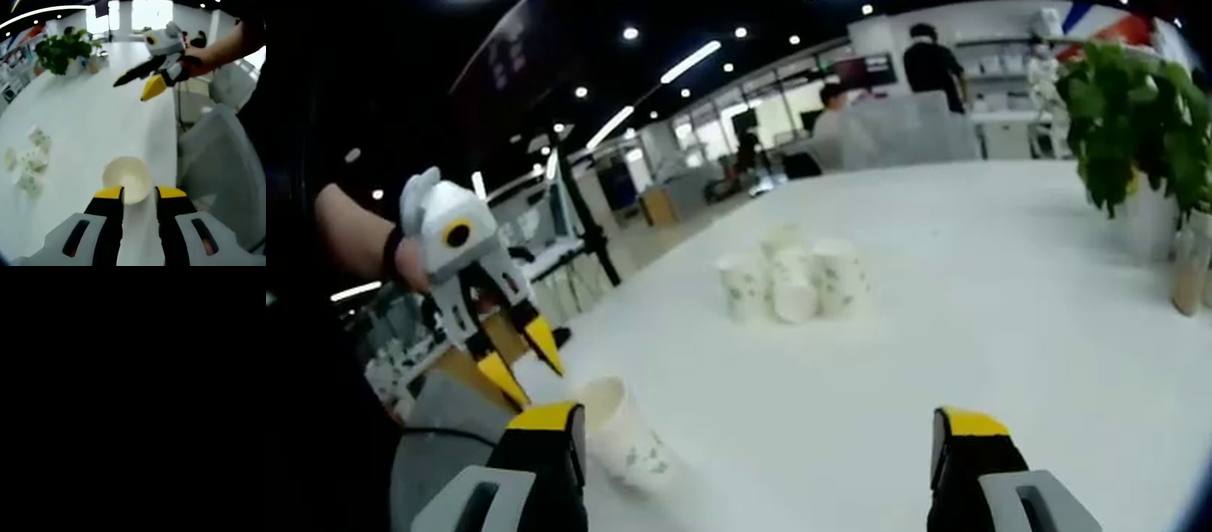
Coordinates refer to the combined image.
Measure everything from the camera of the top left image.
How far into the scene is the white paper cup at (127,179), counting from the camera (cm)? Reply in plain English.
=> The white paper cup at (127,179) sits 16cm from the camera.
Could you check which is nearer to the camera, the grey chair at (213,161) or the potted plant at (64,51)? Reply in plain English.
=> When the grey chair at (213,161) and the potted plant at (64,51) are compared by distance to the camera, the closer is the grey chair.
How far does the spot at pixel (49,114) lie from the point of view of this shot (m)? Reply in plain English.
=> The camera is separated from the spot at pixel (49,114) by 0.39m.
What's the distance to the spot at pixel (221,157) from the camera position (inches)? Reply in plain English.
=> The range from the camera to the spot at pixel (221,157) is 7in.
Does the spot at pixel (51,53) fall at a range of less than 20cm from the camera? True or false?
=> False.
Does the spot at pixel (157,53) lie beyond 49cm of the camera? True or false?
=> False.
